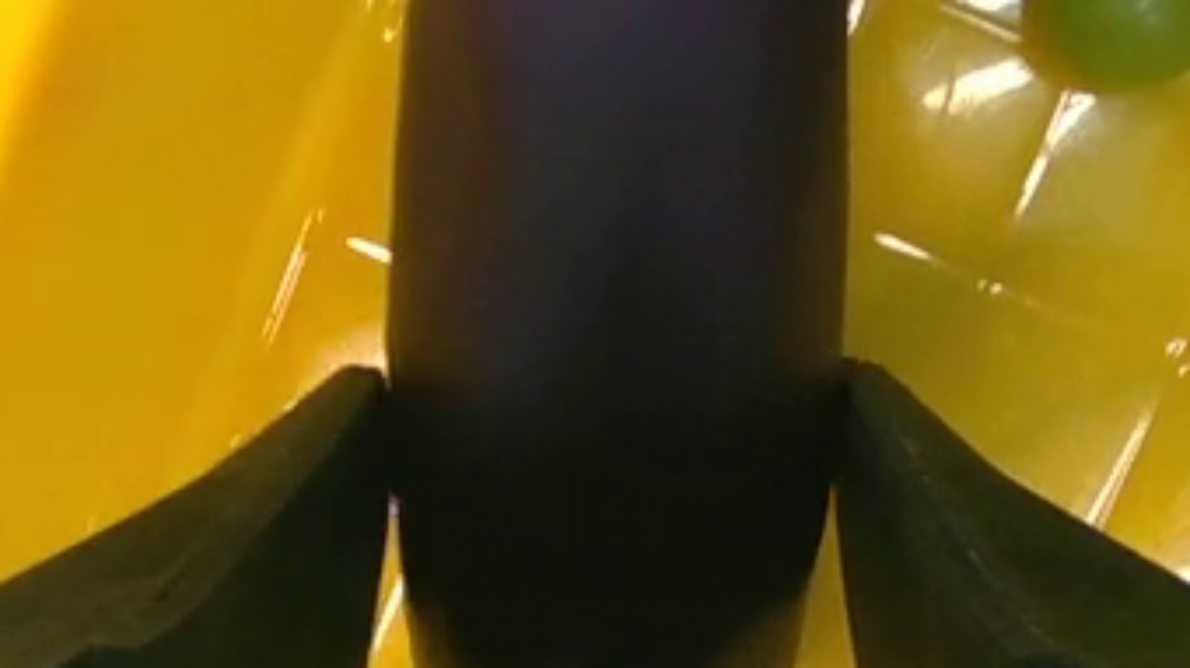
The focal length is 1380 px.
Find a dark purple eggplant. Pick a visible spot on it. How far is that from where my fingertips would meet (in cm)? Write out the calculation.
Where the fingertips would meet: at (614, 399), depth ≈ 14.9 cm
Dark purple eggplant: at (628, 36), depth ≈ 10.8 cm
Forward = object depth − fingertip depth = 10.8 − 14.9 = -4.1 cm
Right of the fingertips ≈ 0.3 cm
Down from the fingertips ≈ -3.4 cm
Distance = √(forward² + right² + down²) = √((-4.1)² + 0.3² + (-3.4)²) = 5.3 cm
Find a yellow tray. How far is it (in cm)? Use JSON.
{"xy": [36, 246], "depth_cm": 12.6}
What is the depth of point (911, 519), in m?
0.099
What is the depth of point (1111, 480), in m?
0.167
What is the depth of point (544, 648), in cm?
12.0
